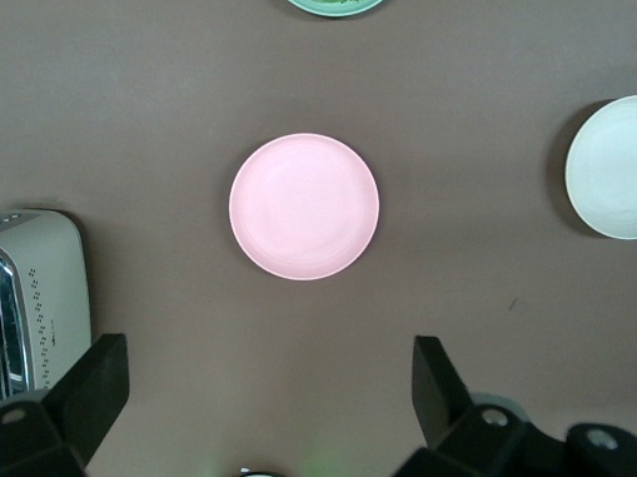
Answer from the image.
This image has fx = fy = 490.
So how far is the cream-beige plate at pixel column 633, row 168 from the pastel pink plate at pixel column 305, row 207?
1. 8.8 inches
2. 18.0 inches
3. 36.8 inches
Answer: 2
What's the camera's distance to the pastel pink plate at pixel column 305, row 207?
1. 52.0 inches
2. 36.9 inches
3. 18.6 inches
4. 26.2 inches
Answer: 4
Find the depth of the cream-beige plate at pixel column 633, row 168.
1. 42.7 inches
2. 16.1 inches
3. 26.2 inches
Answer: 3
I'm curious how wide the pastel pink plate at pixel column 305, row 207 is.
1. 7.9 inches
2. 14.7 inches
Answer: 1
